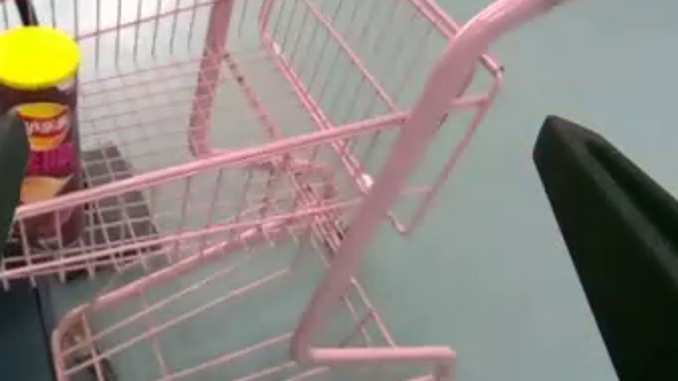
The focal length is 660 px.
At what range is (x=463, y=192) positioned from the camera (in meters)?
1.52

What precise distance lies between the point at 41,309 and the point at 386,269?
2.204 ft

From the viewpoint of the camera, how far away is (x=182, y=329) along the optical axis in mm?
1181

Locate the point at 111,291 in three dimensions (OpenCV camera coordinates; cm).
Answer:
(-40.9, 18.4, 114.8)

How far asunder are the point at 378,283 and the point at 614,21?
3.770ft

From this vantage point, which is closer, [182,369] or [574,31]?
[182,369]

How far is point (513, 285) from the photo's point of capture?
1.39 meters

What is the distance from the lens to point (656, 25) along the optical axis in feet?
6.55

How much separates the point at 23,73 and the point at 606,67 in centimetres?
170.5

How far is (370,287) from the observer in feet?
4.41

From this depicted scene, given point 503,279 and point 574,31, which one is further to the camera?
point 574,31

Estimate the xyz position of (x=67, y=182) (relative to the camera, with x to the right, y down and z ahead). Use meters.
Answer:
(-0.232, -0.006, 0.537)

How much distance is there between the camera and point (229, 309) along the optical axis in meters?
1.23

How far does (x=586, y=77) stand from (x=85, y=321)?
1.39m

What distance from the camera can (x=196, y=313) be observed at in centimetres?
119.2

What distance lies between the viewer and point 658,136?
5.662ft
